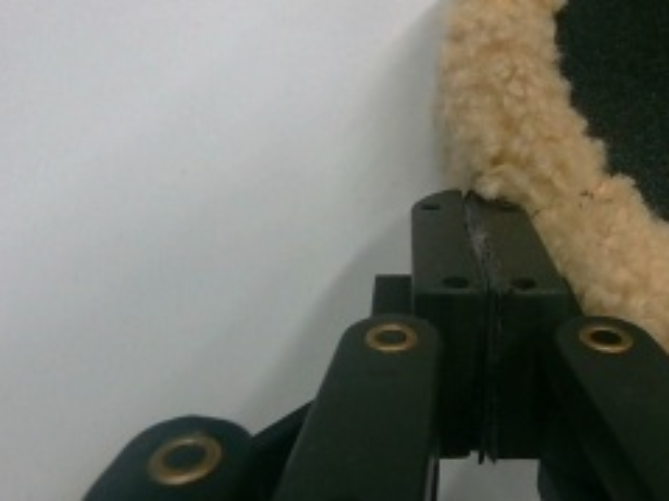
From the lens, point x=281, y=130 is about 13.1 cm away.
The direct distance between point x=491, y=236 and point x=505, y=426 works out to 2.9 cm.
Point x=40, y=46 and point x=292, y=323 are 8.6 cm apart.
